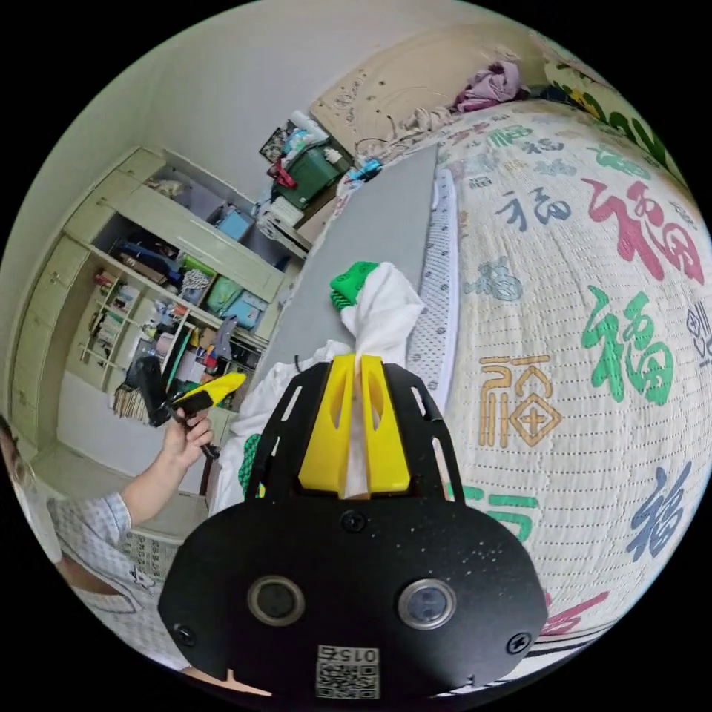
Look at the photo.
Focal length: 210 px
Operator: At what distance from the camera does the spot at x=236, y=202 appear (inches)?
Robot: Around 79.4 in.
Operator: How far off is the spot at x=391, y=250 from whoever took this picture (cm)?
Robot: Around 44.7 cm.
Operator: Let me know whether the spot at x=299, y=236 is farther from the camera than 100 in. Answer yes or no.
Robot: No.
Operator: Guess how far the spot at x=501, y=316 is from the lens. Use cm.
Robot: Around 22.2 cm.
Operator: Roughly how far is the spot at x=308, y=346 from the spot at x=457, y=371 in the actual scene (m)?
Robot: Around 0.366 m.
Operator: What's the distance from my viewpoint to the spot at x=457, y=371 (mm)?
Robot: Around 240 mm.
